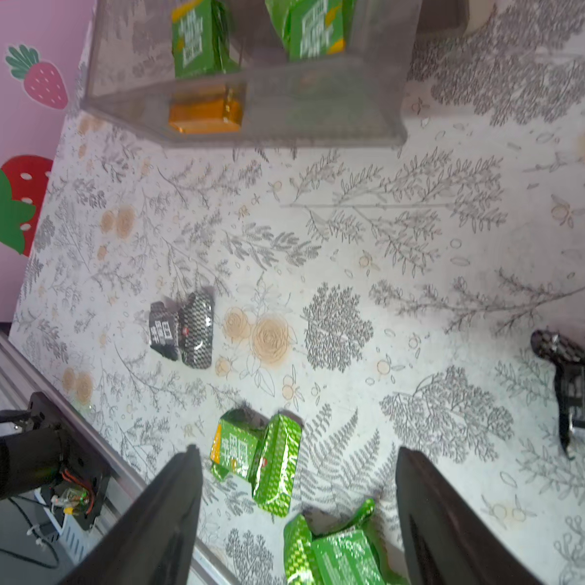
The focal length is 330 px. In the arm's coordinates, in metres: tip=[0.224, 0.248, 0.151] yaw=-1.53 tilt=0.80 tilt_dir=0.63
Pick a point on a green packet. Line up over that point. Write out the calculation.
Green packet: pixel (198, 19)
Going straight down, the gripper lands at: (404, 403)
Gap right in the picture ≈ -0.090 m
Gap up in the picture ≈ 0.222 m
Picture right, in the arm's axes = (cos(yaw), sin(yaw)) = (cos(-1.53), sin(-1.53)) = (0.041, -0.999)
Picture up, in the arm's axes = (-sin(yaw), cos(yaw)) = (0.999, 0.041)
Move = gap right × picture right + gap up × picture up = -0.090 × (0.041, -0.999) + 0.222 × (0.999, 0.041) = (0.218, 0.099) m
New position = tip + move = (0.224, 0.248) + (0.218, 0.099) = (0.442, 0.347) m
Distance to move = √(0.218² + 0.099²) = 0.239 m
Lined up to begin with (within 0.02 m)? 0.239 ≥ 0.02, so no
